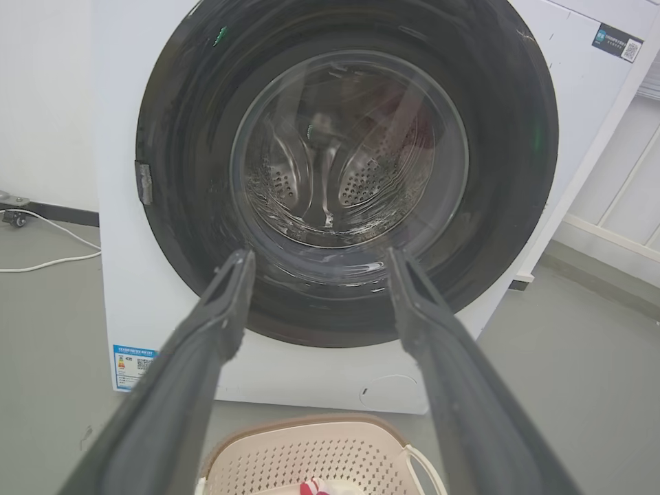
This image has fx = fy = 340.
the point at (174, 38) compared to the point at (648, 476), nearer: the point at (174, 38)
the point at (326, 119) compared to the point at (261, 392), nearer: the point at (326, 119)
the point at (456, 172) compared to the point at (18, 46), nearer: the point at (456, 172)
